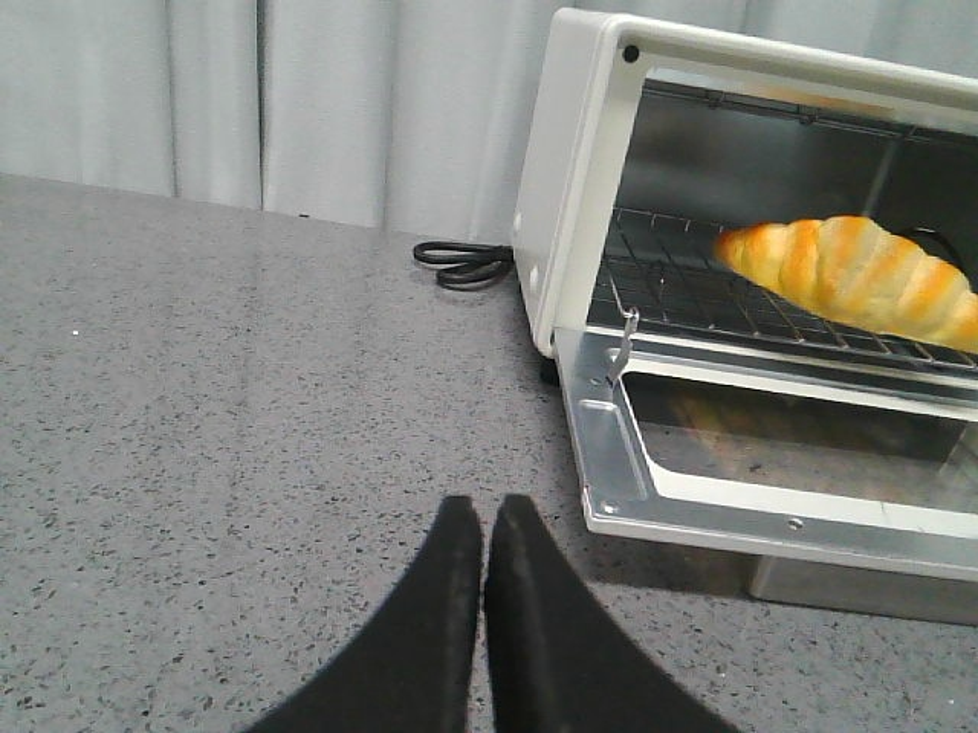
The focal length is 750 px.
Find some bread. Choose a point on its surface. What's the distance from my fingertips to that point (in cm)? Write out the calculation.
Where the fingertips would meet: at (487, 550), depth ≈ 11.6 cm
Bread: at (853, 274), depth ≈ 38.4 cm
Ahead = object depth − fingertip depth = 38.4 − 11.6 = 26.8 cm
Right of the fingertips ≈ 18.5 cm
Down from the fingertips ≈ -6.5 cm
Straight-line distance = √(ahead² + right² + down²) = √(26.8² + 18.5² + (-6.5)²) = 33.2 cm
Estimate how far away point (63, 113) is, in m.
0.62
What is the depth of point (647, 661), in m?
0.07
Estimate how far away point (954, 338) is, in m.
0.39
